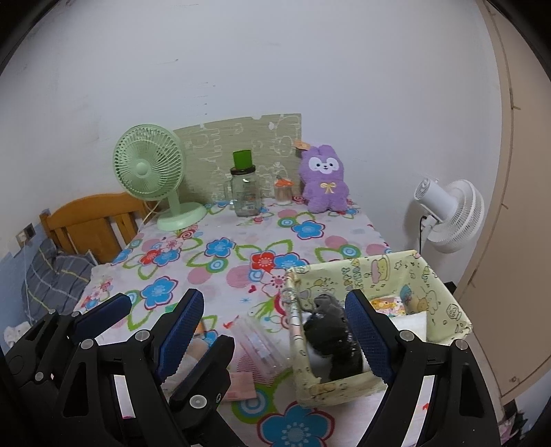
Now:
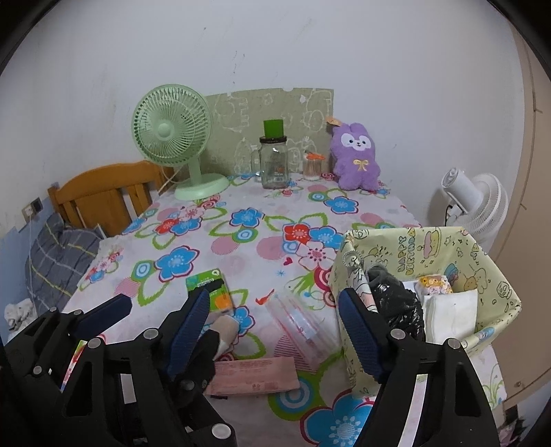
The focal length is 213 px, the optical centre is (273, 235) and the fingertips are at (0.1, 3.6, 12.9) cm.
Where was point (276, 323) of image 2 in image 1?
[238, 344]
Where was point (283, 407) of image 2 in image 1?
[243, 412]
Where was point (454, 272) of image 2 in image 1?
[408, 293]
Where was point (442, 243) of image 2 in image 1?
[391, 268]
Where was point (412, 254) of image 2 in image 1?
[359, 281]
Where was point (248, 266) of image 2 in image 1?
[218, 294]
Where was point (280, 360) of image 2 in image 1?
[240, 375]
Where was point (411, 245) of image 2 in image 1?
[356, 274]
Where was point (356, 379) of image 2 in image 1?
[297, 391]
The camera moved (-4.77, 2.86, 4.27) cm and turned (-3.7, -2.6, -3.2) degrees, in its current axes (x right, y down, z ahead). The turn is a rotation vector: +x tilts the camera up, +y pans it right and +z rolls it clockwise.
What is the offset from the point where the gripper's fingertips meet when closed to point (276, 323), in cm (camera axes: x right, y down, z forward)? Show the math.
Same point in image 1: (238, 344)
Lens distortion: too large to triangulate
Estimated depth: about 24.0 cm
Right of the camera: about 0.3 cm
Down from the camera: about 10.6 cm
Offset = (right, down, depth) - fingertips = (0.3, 10.6, 24.0) - (0.1, 3.6, 12.9) = (0.2, 7.0, 11.1) cm
Between the fingers? no
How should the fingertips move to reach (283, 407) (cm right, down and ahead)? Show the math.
Same point in image 1: (243, 412)
Lens distortion: too large to triangulate
Estimated depth: about 15.5 cm
Right of the camera: about 1.0 cm
Down from the camera: about 16.5 cm
Offset = (right, down, depth) - fingertips = (1.0, 16.5, 15.5) - (0.1, 3.6, 12.9) = (0.9, 12.9, 2.6) cm
Between the fingers? no
